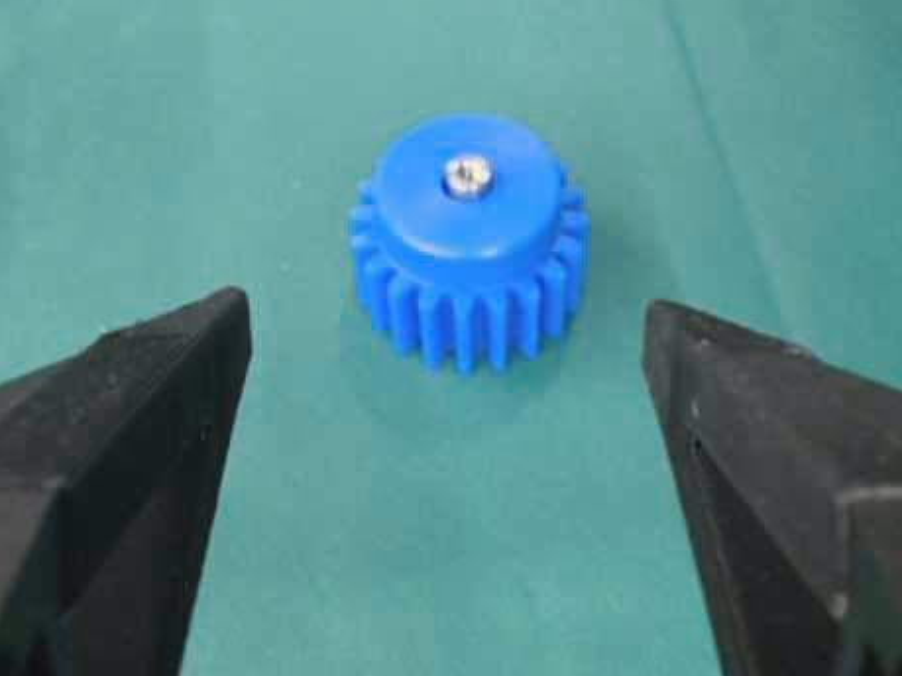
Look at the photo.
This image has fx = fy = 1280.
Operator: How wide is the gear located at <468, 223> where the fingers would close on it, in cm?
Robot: 6.1cm, roughly.
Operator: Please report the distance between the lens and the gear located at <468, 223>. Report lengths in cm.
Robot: 32.4cm, roughly.
